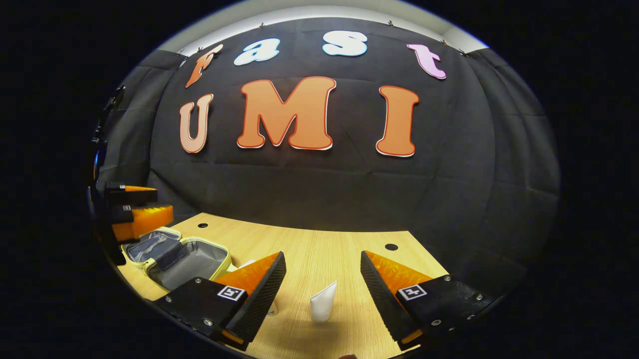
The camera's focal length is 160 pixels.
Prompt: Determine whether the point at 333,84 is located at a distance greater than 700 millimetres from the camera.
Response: no

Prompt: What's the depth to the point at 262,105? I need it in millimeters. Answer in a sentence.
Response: The point at 262,105 sits about 441 millimetres away.

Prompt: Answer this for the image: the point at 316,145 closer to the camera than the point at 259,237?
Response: yes

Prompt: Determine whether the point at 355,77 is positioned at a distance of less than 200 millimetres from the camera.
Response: no

